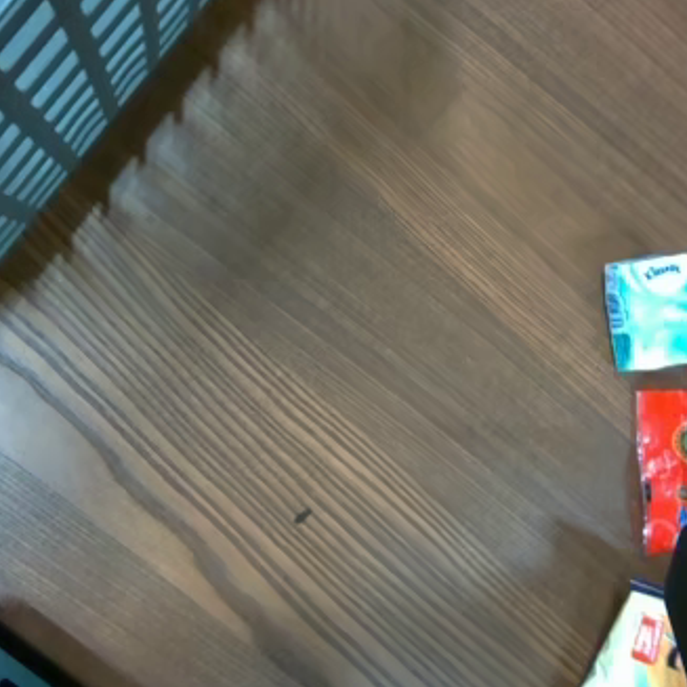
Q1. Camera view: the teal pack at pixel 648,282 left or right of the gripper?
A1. right

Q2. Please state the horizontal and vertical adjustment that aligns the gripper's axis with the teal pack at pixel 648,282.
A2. 205 mm right and 97 mm down

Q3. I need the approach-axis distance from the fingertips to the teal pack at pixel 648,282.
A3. 335 mm

